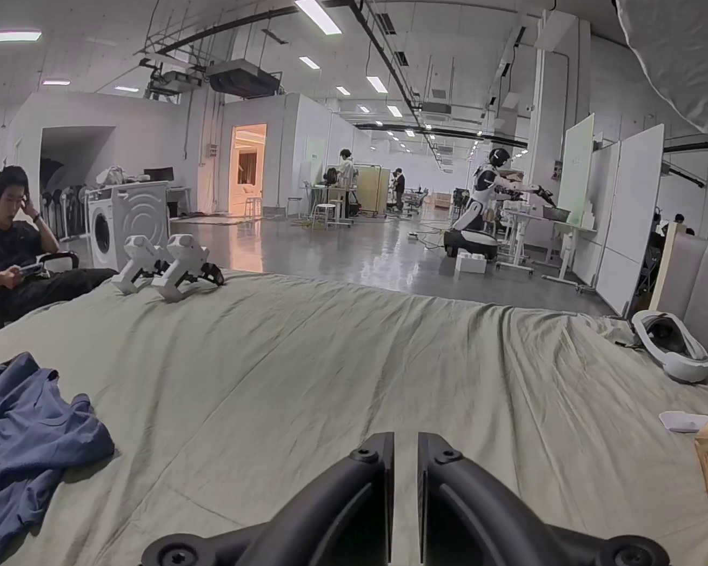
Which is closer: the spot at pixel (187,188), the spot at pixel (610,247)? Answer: the spot at pixel (610,247)
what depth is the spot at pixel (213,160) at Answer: 6.75 m
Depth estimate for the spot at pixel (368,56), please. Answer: 5.74 m
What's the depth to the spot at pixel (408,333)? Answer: 0.65 m
